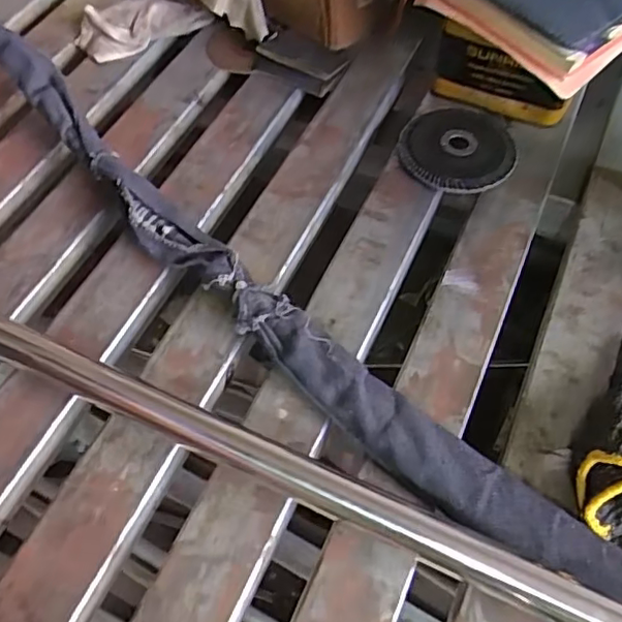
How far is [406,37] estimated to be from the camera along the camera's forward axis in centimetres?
48.3

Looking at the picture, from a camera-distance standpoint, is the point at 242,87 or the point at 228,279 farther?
the point at 242,87

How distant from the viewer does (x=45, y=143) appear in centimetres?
51.5

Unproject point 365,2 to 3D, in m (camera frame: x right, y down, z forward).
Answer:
(0.047, -0.265, 0.535)

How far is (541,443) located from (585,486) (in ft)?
0.130

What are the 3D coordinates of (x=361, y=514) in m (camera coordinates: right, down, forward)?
(0.026, 0.104, 0.321)

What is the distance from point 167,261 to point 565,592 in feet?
1.005

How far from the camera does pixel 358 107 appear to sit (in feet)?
1.696

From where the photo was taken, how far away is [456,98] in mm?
507

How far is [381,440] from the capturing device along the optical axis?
0.356m

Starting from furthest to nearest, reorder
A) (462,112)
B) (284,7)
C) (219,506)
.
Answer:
(284,7) → (462,112) → (219,506)

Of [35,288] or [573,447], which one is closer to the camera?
[573,447]

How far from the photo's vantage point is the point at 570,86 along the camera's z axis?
0.396 metres

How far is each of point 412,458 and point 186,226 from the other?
0.225m

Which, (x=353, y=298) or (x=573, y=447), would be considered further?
(x=353, y=298)

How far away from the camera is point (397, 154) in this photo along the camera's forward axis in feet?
1.611

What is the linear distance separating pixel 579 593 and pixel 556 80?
0.294 m

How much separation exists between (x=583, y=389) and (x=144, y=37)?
478mm

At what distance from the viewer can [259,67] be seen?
1.776ft

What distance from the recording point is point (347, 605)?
1.064ft

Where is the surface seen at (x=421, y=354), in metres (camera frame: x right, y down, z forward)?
(0.071, 0.028, 0.402)

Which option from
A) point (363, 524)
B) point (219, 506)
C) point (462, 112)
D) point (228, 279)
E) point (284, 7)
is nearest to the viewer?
point (363, 524)

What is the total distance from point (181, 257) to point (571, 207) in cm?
30.4
